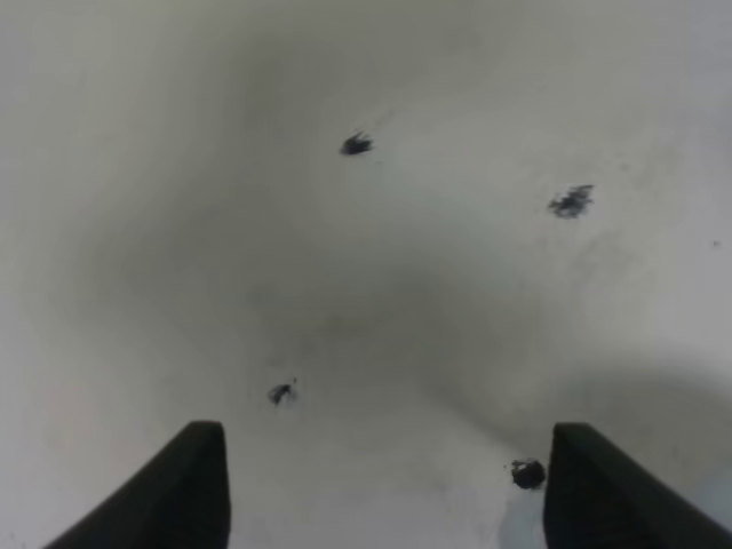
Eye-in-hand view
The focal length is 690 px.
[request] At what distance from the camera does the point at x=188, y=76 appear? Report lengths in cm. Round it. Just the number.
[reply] 25
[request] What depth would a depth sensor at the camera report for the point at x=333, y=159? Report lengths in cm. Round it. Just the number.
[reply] 23
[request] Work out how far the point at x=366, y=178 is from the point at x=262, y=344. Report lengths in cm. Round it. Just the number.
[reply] 7
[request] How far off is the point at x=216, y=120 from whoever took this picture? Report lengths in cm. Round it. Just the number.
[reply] 24
